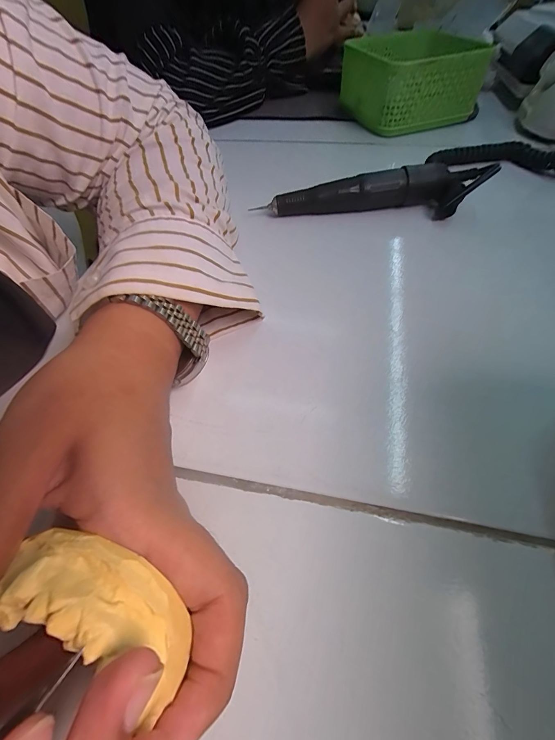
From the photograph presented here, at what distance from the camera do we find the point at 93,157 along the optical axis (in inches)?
7.89

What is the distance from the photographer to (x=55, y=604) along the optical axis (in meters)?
0.07

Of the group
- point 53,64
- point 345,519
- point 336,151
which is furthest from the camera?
point 336,151

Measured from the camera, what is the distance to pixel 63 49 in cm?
17.4

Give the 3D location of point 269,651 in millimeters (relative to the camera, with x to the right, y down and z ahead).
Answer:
(-3, 103, 117)

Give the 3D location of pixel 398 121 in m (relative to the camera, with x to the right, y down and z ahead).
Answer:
(0.139, -0.287, 0.372)

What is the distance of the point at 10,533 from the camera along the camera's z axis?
82mm

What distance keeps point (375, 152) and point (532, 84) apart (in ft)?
0.65

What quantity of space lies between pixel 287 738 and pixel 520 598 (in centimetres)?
9.8

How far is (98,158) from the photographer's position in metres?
0.20

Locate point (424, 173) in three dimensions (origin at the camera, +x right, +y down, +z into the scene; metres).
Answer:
(0.121, -0.162, 0.266)

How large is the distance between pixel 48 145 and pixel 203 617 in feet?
0.80

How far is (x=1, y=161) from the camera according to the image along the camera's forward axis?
17.7 centimetres

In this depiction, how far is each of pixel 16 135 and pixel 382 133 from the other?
1.219ft

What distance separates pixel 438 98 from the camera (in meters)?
0.38

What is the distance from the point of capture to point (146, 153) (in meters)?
0.20

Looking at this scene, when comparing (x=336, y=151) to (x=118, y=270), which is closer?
(x=118, y=270)

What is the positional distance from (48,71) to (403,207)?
0.26 metres

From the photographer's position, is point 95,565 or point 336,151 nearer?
point 95,565

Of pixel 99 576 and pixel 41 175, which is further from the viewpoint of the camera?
pixel 41 175

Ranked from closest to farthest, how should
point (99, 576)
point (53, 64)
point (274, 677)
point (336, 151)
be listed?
point (99, 576), point (274, 677), point (53, 64), point (336, 151)

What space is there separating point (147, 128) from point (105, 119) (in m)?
0.03

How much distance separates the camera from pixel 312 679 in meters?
0.11
